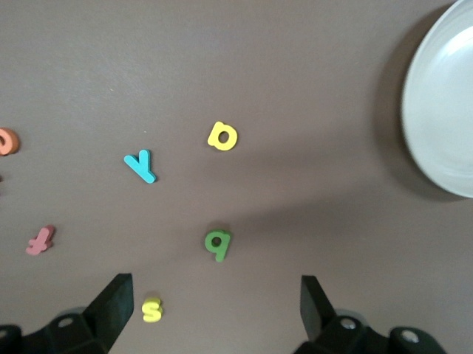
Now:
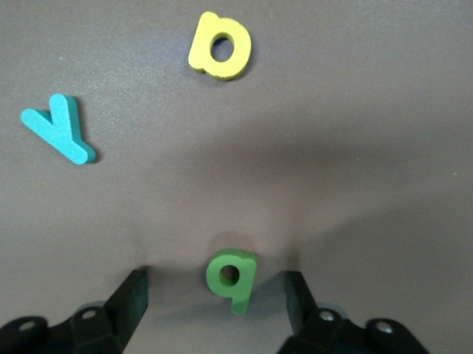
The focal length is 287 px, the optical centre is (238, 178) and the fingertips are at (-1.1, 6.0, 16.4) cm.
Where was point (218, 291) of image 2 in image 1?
[210, 249]
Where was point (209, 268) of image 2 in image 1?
[207, 237]
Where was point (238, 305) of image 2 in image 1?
[219, 257]
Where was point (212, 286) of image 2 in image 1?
[207, 247]
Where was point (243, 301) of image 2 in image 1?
[221, 255]
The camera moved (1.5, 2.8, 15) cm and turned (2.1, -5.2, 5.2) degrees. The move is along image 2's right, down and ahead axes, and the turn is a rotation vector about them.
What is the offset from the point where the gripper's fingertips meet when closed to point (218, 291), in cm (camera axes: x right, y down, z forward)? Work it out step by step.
Same point in image 1: (210, 249)
Lens distortion: small
With the camera's turn undone = (210, 249) rotated by (-2.1, 5.2, -5.2) degrees = (243, 261)
Parallax in y = 261 - 291 = -30 px
Pixels from centre = 261 - 178 = 83 px
Depth = (focal length * move down - pixels from centre * move ahead) / parallax = (287 * 2.8 - 83 * 15) / (-30) = (803.6 - 1245) / (-30) = -441.4 / (-30) = 14.7 cm
Right of the camera = (x - centre x) * depth / focal length = (218 - 238) * 14.7 / 287 = -1.0 cm
Down from the camera = (y - centre y) * depth / focal length = (291 - 178) * 14.7 / 287 = 5.8 cm
Offset = (right, down, depth) - fingertips = (-1.0, 5.8, 14.7) - (-1.1, 6.0, 16.4) = (0.1, -0.2, -1.7) cm
Between the fingers? yes
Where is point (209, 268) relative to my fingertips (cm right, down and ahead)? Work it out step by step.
Same point in image 1: (207, 237)
Lens distortion: small
With the camera's turn undone = (207, 237) rotated by (-2.1, 5.2, -5.2) degrees = (239, 249)
Parallax in x = 239 - 209 = 30 px
Pixels from centre = 239 - 238 = 1 px
Depth = (focal length * move right - pixels from centre * move ahead) / parallax = (287 * 1.5 - 1 * 15) / 30 = (430.5 - 15) / 30 = 415.5 / 30 = 13.8 cm
Right of the camera = (x - centre x) * depth / focal length = (209 - 238) * 13.8 / 287 = -1.4 cm
Down from the camera = (y - centre y) * depth / focal length = (268 - 178) * 13.8 / 287 = 4.3 cm
Offset = (right, down, depth) - fingertips = (-1.4, 4.3, 13.8) - (-1.1, 6.0, 16.4) = (-0.3, -1.7, -2.6) cm
Between the fingers? no
